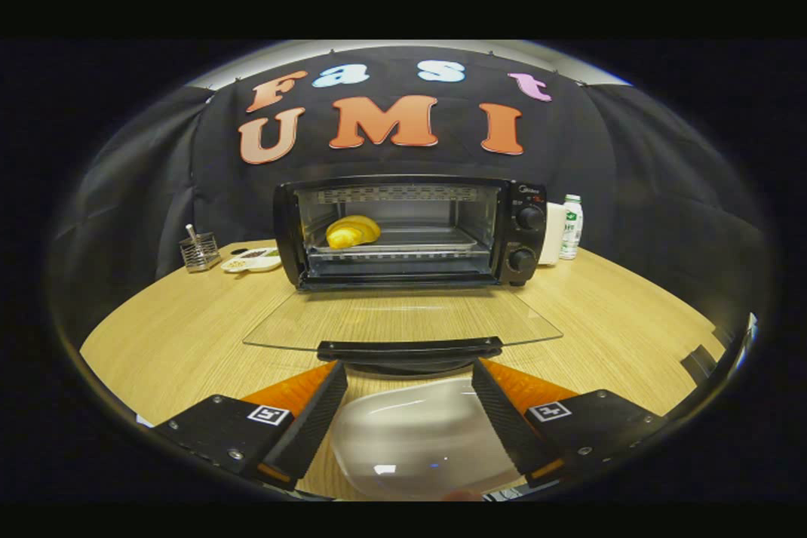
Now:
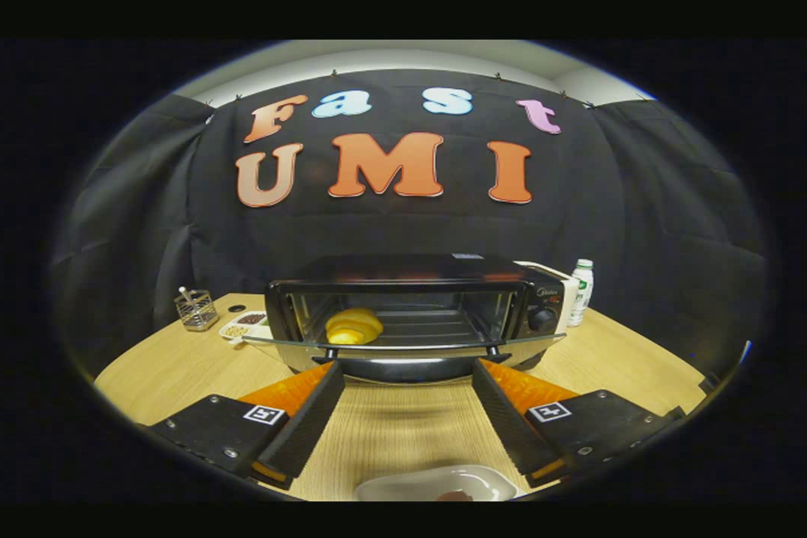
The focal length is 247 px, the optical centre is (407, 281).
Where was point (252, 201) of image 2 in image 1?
[254, 158]
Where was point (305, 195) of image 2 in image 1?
[306, 150]
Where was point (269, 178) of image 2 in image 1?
[272, 138]
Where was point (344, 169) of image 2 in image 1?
[344, 125]
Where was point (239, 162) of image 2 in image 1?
[242, 128]
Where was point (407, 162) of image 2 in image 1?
[403, 118]
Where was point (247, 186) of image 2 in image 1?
[249, 147]
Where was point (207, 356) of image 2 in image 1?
[209, 287]
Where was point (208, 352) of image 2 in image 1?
[208, 286]
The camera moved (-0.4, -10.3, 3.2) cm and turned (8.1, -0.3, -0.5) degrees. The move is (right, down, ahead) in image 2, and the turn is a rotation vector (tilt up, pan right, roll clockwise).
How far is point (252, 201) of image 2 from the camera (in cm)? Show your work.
In image 1: (254, 158)
Lens distortion: too large to triangulate
Depth by eye ≈ 82.2 cm
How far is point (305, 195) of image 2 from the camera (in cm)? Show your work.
In image 1: (306, 150)
Lens distortion: too large to triangulate
Depth by eye ≈ 81.5 cm
